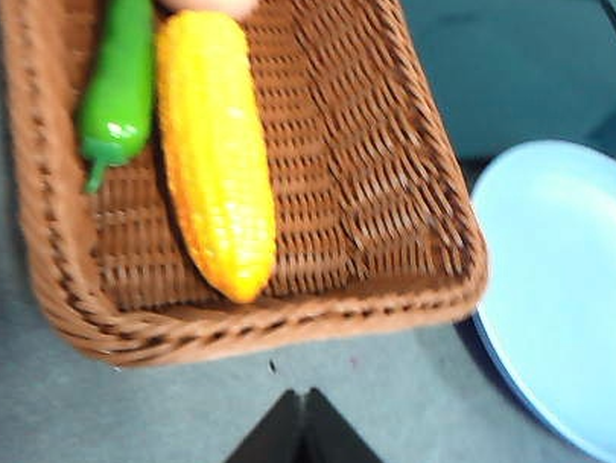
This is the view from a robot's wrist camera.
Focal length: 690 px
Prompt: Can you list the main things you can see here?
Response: Basket, corn, green pepper, light blue plate, dark gripper tip

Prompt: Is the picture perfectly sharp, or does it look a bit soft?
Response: A bit soft and blurry

Prompt: Depth comparison between the basket at (384, 182) and the corn at (213, 150): which is farther? Answer in JSON.
Response: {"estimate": "basket"}

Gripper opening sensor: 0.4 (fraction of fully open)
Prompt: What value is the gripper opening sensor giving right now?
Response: 0.4 of fully open

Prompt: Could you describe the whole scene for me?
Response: A brown woven basket sits on a grey surface, holding a yellow ear of corn, a green pepper and a pale rounded item that is partly cut off. A light blue round dish is to the right, with a dark teal object above it. The dark tip of a gripper shows at the bottom edge.

